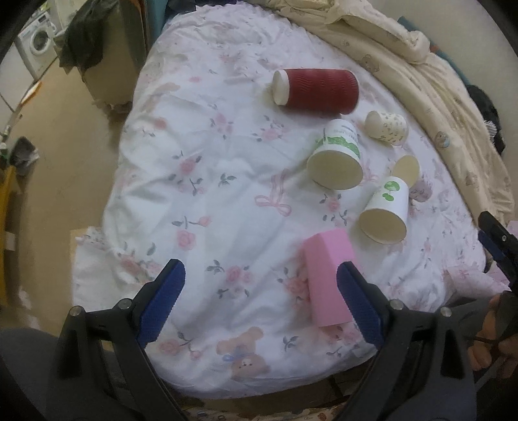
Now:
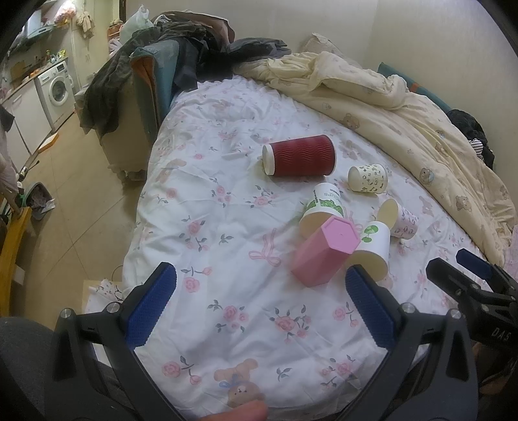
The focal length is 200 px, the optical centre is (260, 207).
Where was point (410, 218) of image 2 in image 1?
[428, 181]
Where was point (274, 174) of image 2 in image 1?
[287, 104]
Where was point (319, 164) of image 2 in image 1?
[340, 101]
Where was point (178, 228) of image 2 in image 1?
[168, 167]
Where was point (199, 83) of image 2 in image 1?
[198, 6]
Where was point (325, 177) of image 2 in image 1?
[342, 116]
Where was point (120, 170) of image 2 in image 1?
[105, 105]
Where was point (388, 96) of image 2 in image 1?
[412, 49]
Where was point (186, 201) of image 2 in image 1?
[178, 133]
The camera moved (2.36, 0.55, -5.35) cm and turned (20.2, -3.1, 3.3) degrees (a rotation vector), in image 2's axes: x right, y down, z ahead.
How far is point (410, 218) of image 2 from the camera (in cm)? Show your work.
Same point in image 1: (428, 181)
Lens distortion: too large to triangulate
Depth ≈ 28.8 cm
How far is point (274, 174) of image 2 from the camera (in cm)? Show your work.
Same point in image 1: (287, 104)
Lens distortion: too large to triangulate
Depth ≈ 36.1 cm
